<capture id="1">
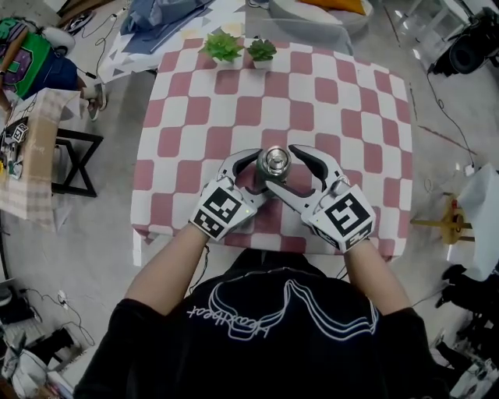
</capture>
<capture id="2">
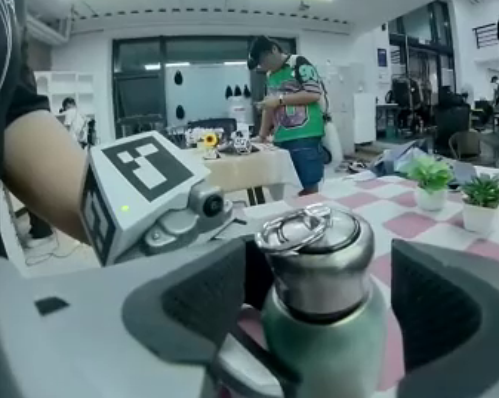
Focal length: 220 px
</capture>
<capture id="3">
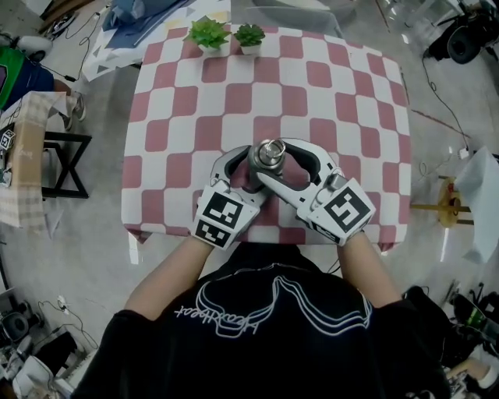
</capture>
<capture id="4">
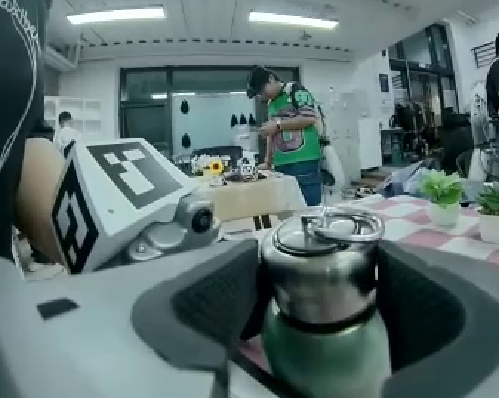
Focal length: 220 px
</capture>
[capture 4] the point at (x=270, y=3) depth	2.22 m
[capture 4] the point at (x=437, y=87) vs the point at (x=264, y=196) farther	the point at (x=437, y=87)
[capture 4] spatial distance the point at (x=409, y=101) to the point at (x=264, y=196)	4.68 m
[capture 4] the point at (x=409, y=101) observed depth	3.75 m
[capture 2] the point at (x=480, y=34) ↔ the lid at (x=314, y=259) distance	6.91 m
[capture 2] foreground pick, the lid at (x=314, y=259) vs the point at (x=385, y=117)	the lid at (x=314, y=259)
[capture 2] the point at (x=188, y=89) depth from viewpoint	3.86 m
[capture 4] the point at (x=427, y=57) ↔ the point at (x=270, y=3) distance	4.29 m
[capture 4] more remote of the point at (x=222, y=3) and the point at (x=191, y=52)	the point at (x=191, y=52)
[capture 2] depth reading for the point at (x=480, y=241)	0.21 m
